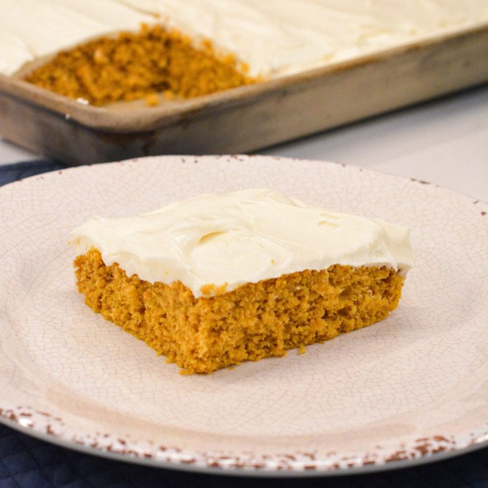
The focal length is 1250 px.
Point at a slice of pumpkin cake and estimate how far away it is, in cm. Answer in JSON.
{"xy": [239, 276], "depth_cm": 33.7}
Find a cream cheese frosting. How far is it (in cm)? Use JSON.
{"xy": [241, 239], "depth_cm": 35.1}
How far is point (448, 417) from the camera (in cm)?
31.2
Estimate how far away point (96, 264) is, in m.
0.364
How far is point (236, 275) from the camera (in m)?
0.337
